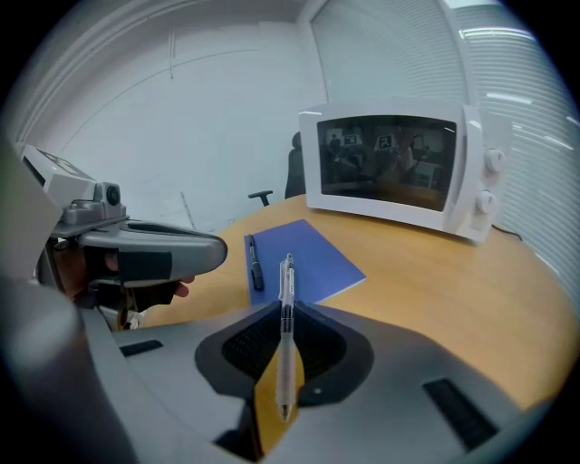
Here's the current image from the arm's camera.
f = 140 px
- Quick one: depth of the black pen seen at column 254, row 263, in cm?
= 21.2
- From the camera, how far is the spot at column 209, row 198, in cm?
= 126.7
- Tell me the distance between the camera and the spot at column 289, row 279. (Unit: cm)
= 14.0
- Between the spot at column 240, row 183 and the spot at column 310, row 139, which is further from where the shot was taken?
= spot at column 240, row 183
